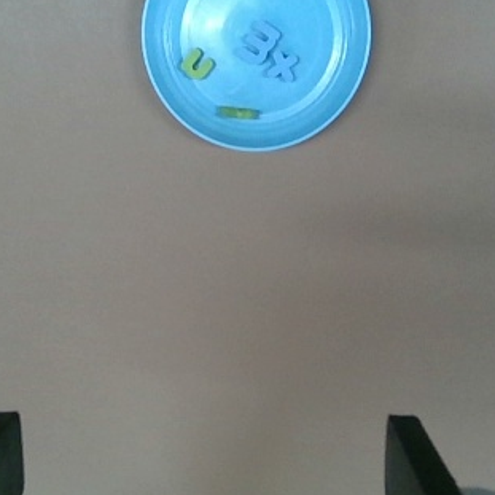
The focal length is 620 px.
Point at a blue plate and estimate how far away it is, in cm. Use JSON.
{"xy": [257, 19], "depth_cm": 54.9}
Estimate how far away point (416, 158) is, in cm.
58.4
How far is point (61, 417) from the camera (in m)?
0.674
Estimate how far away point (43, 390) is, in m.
0.666
